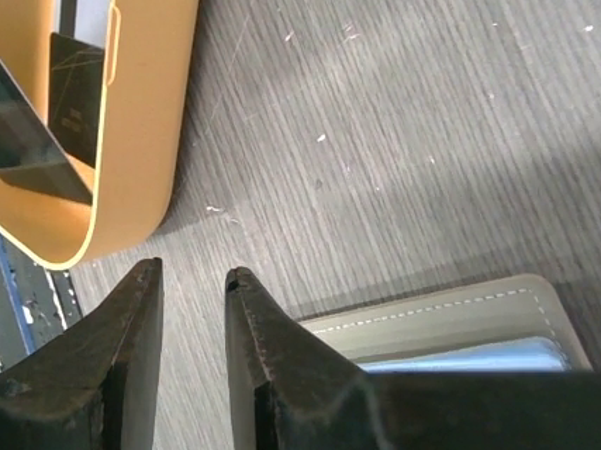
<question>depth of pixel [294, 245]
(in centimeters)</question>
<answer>around 21.3 cm</answer>
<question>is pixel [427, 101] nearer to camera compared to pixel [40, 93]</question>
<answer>yep</answer>
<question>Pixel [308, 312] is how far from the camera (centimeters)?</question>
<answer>around 21.5 cm</answer>
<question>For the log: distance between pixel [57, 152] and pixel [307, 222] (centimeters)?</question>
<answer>around 9.3 cm</answer>
